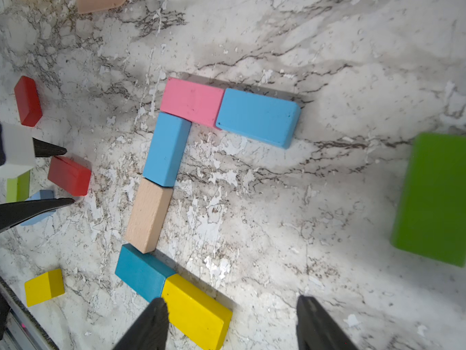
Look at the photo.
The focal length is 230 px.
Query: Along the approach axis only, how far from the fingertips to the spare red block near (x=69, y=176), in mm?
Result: About 175 millimetres.
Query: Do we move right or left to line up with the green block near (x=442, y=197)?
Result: Right.
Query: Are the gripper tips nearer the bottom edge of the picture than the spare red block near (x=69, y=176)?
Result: Yes.
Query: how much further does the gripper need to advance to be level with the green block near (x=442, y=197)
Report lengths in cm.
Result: About 4.1 centimetres.
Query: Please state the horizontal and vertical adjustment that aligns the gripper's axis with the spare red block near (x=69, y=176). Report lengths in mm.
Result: Left by 183 millimetres, down by 25 millimetres.
